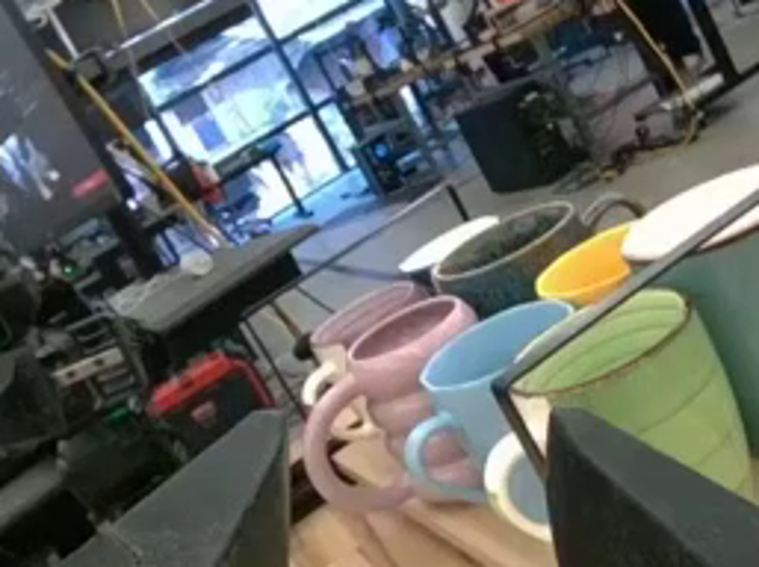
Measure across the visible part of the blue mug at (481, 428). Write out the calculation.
True size: about 10.6 cm
Opposite edges: (473, 501), (496, 313)
Size in pixels = sqrt((496 - 473)^2 + (501 - 313)^2) = 189 px
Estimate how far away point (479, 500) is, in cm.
51.4
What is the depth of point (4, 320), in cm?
62.1
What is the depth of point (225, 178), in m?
5.038
